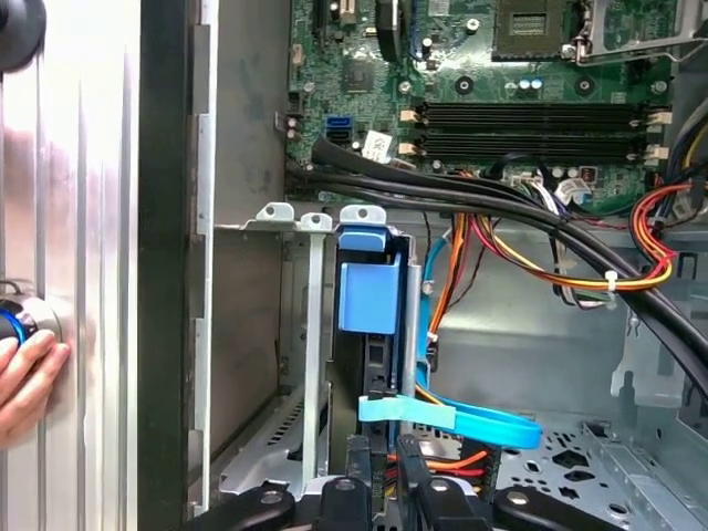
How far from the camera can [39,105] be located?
360 mm

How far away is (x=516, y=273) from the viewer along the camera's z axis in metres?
0.310

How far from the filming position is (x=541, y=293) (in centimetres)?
30.8

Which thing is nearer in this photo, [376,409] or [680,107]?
[376,409]

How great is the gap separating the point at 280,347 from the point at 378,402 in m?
0.183

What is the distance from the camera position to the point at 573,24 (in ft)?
0.899

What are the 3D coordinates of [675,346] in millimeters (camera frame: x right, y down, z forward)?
(144, 34, 193)

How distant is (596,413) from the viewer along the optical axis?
30.6 centimetres

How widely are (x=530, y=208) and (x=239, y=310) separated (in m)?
0.170

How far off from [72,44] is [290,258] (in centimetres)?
25.1

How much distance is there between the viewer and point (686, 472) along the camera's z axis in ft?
0.775

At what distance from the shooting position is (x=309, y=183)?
25.7 cm

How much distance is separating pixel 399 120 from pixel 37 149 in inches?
12.00

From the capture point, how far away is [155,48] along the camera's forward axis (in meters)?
0.155

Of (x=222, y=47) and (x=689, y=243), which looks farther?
(x=689, y=243)

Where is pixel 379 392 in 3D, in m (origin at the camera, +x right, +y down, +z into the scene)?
(0.010, 0.046, 0.165)

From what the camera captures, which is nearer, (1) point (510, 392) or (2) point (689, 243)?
(2) point (689, 243)

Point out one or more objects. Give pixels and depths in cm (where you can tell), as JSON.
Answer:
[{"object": "disk", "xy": [373, 360], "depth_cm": 17.4}, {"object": "light-blue data cable", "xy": [465, 418]}]
